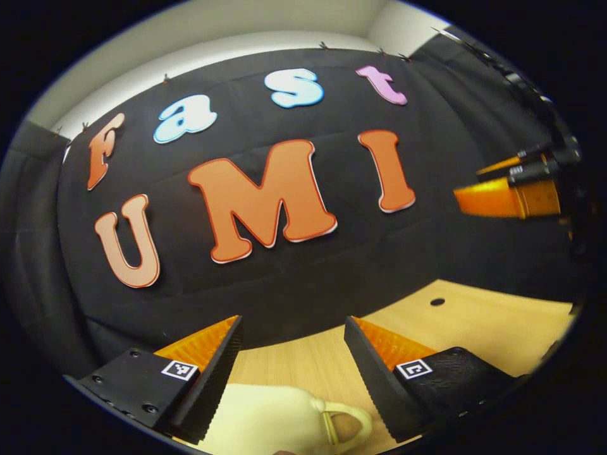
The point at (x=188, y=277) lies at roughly 496 mm from the camera.
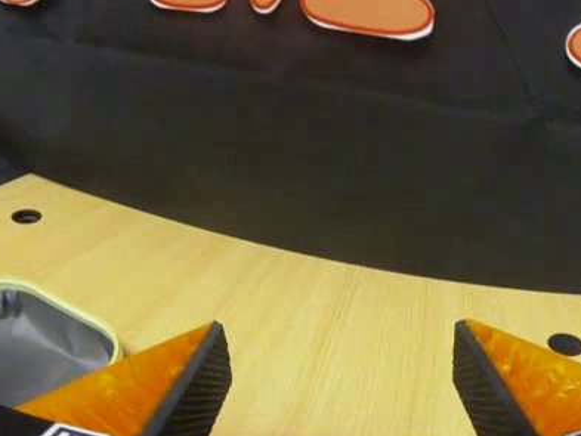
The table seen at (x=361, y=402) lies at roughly 461 mm from the camera.
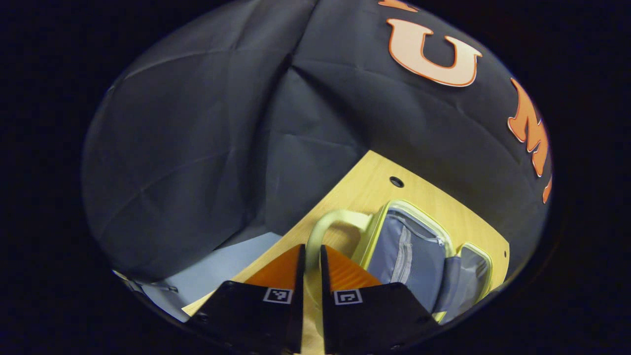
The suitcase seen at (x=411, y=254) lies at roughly 217 mm from the camera.
